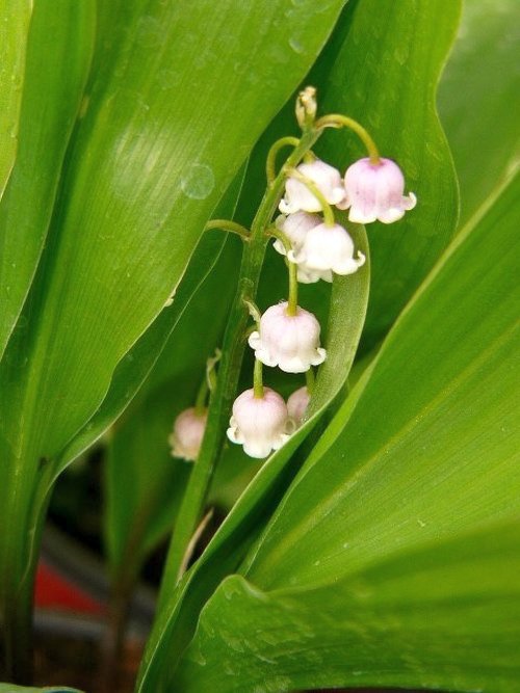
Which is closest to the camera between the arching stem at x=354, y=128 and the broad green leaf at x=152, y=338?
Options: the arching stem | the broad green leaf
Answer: the arching stem
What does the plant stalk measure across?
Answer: 0.1 inches
